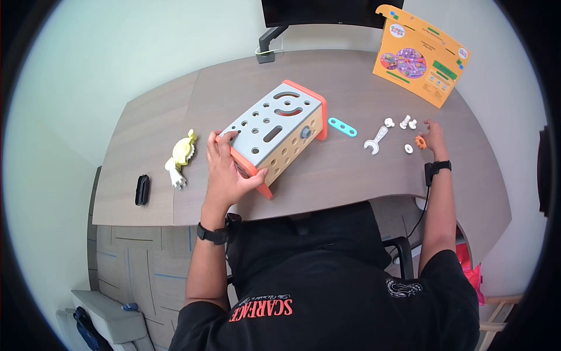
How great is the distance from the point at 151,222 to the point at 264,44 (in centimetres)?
87.7

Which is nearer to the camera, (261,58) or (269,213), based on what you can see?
(269,213)

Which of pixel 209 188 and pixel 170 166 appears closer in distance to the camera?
pixel 209 188

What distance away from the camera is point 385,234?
1.05 metres

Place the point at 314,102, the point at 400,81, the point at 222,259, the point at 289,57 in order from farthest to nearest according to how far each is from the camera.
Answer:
the point at 289,57 > the point at 400,81 > the point at 314,102 > the point at 222,259

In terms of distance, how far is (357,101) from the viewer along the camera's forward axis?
0.59m

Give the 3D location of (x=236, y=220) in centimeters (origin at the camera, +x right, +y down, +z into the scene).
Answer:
(-9.4, 11.0, 38.9)

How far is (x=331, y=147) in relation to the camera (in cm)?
51.8

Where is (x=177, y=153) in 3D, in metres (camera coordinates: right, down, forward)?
(-0.322, -0.058, 0.514)

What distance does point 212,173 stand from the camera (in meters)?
0.36

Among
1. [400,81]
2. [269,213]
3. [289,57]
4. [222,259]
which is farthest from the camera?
[289,57]

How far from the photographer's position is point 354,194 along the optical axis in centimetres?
45.8

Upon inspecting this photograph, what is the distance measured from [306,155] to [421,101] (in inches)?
26.09

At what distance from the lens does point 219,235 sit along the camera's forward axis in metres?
0.34

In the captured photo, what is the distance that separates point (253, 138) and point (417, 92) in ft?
2.65

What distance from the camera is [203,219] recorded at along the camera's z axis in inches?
13.43

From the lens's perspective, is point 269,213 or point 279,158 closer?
point 279,158

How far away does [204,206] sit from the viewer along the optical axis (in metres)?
0.34

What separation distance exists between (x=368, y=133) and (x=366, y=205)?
24.4 centimetres

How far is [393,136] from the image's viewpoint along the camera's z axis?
0.52m

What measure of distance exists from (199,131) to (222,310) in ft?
1.83

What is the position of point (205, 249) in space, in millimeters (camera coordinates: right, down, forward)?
(-146, 160, 321)

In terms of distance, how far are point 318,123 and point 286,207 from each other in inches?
9.28
